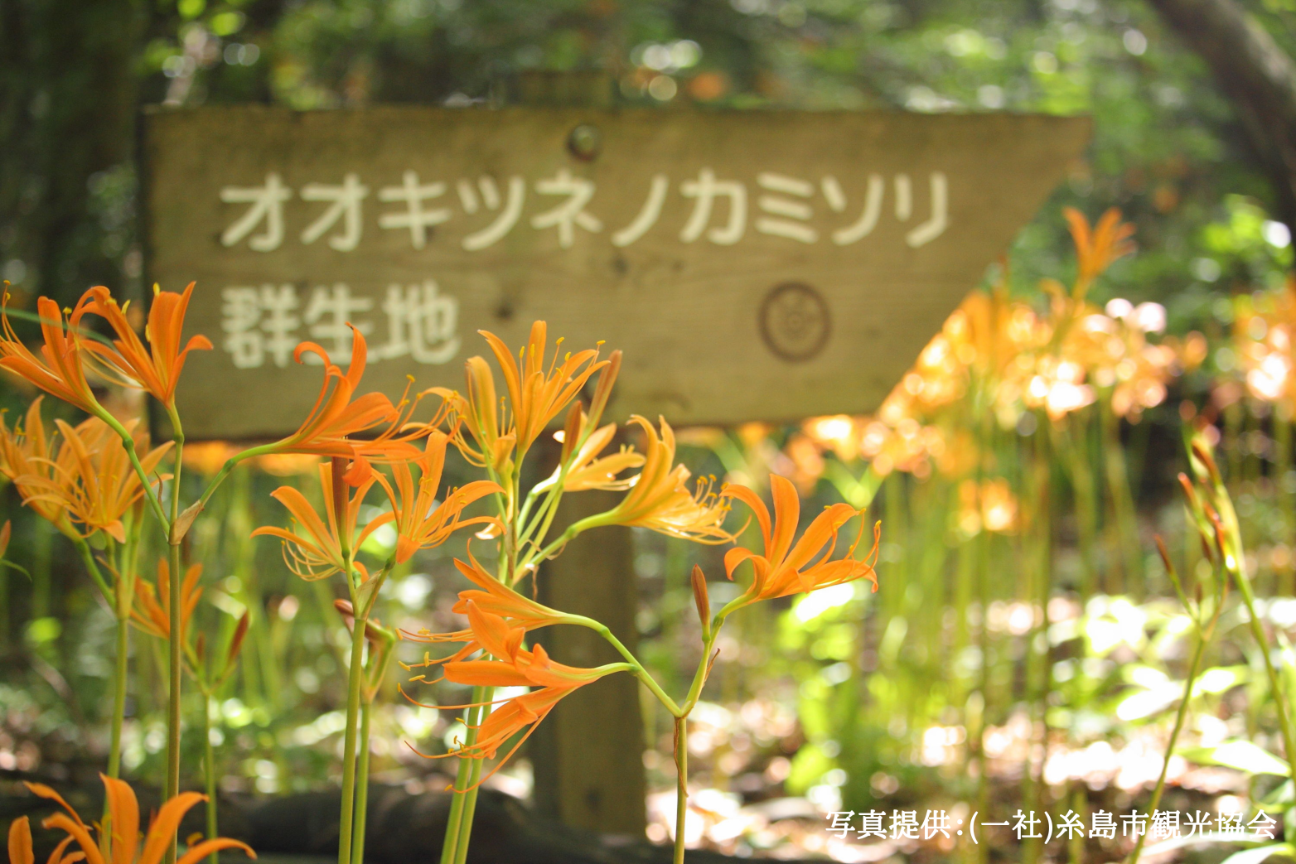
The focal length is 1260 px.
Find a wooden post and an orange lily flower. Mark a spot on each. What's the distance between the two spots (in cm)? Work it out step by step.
Wooden post: pixel (606, 595), depth: about 88.1 cm
Orange lily flower: pixel (514, 677), depth: about 45.1 cm
Difference across the image: about 3.2 cm
Depth difference = 88.1 - 45.1 = 43.0 cm
Straight-line distance = sqrt(difference across the image^2 + depth difference^2) = sqrt(3.2^2 + 43.0^2) = 43.1 cm
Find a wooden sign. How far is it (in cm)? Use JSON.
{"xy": [586, 249], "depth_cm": 83.8}
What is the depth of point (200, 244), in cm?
78.1
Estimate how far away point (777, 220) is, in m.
0.877
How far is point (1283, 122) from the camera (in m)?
1.264
